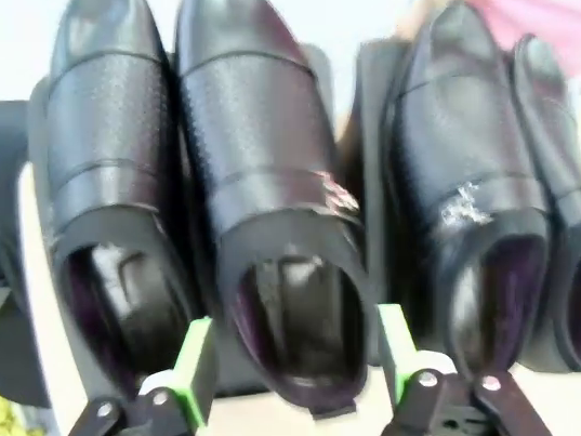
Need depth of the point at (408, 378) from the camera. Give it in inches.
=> 4.1 in
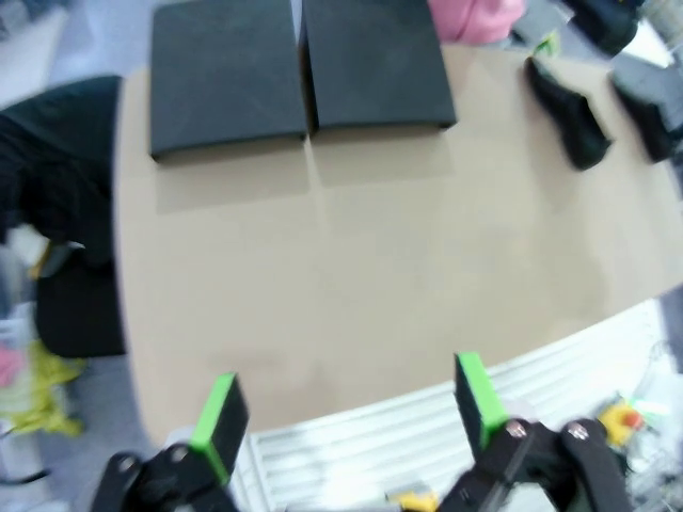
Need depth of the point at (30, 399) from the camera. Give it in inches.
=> 38.3 in
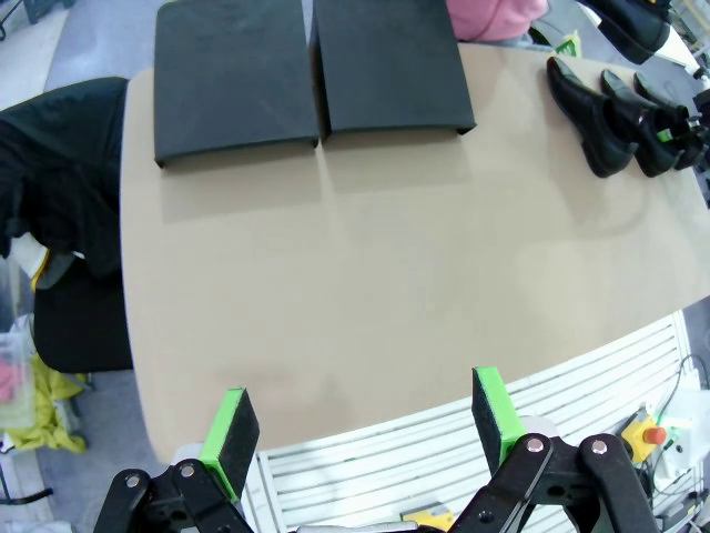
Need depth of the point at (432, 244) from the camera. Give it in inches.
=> 21.7 in
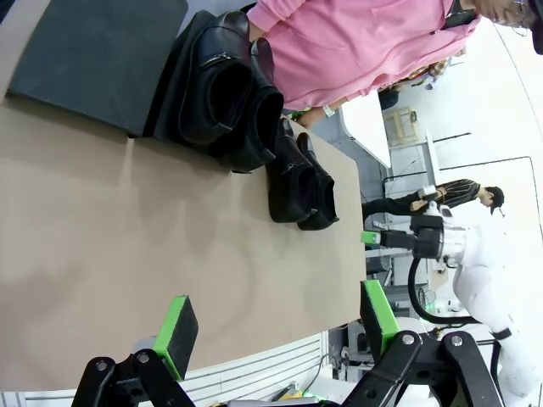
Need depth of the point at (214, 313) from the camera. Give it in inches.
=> 21.2 in
